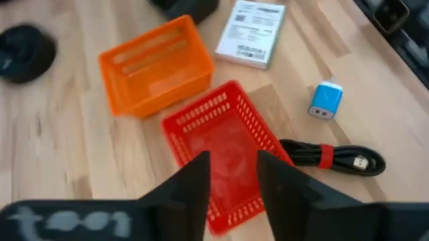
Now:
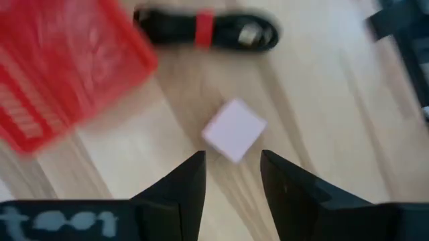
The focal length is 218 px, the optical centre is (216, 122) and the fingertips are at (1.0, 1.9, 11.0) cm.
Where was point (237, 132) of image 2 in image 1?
out of view
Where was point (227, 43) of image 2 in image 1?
[344, 166]
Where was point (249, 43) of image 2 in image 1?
[363, 168]
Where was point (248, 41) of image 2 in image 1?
[361, 167]
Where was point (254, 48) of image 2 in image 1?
[364, 171]
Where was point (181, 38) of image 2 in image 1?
[306, 162]
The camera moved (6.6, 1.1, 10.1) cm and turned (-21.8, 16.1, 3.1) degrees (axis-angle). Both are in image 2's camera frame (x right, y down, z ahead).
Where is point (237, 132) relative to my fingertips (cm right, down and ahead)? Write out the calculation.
Same point in image 1: out of view, so can't triangulate
Depth ≈ 19.6 cm
Right of the camera = (x - centre x) * depth / focal length = (237 - 216) * 19.6 / 218 = 1.9 cm
Down from the camera = (y - centre y) * depth / focal length = (132 - 122) * 19.6 / 218 = 0.9 cm
Offset = (right, down, depth) - fingertips = (1.9, 0.9, 19.6) - (1.0, 1.9, 11.0) = (0.9, -1.0, 8.6) cm
Between the fingers? no
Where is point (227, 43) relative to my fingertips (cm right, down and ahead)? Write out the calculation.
Same point in image 1: (344, 166)
Lens distortion: small
With the camera's turn undone = (344, 166) rotated by (21.8, -16.1, -3.1) degrees = (271, 77)
Parallax in x = 271 - 227 = 44 px
Pixels from centre = 271 - 216 = 55 px
Depth = (focal length * move right - pixels from centre * move ahead) / parallax = (218 * 6.6 - 55 * 10.1) / 44 = (1438.8 - 555.5) / 44 = 883.3 / 44 = 20.1 cm
Right of the camera = (x - centre x) * depth / focal length = (227 - 216) * 20.1 / 218 = 1.0 cm
Down from the camera = (y - centre y) * depth / focal length = (43 - 122) * 20.1 / 218 = -7.3 cm
Offset = (right, down, depth) - fingertips = (1.0, -7.3, 20.1) - (1.0, 1.9, 11.0) = (0.0, -9.2, 9.1) cm
Between the fingers? no
